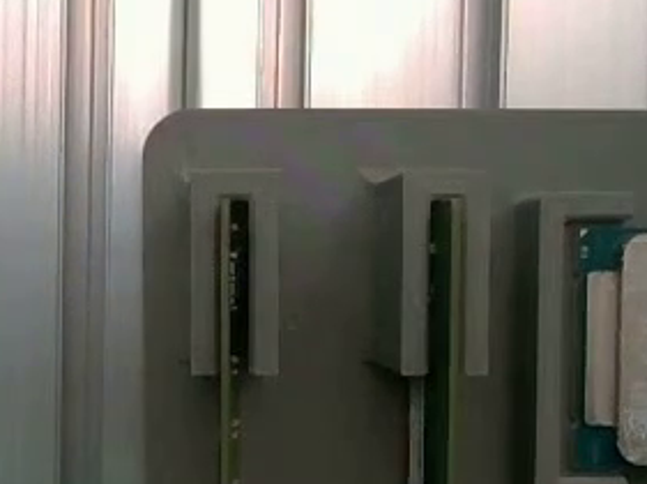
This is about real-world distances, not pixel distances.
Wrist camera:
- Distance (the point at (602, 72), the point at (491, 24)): 24 mm
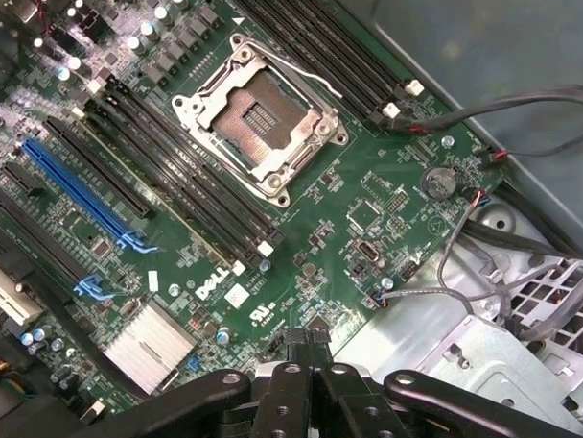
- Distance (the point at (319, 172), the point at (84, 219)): 160 mm
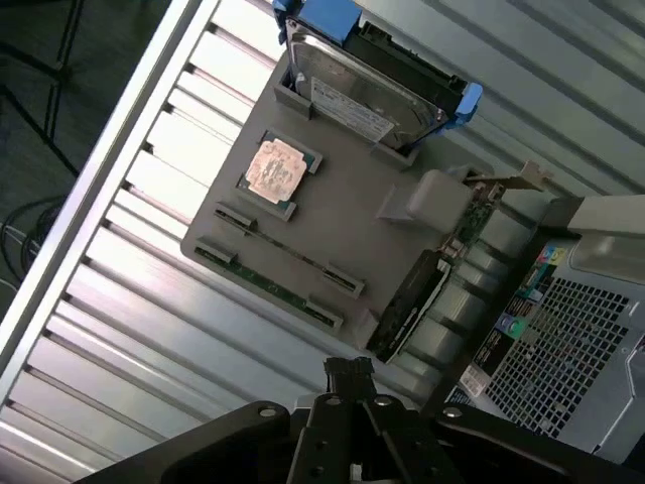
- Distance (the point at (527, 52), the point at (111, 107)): 1138 mm
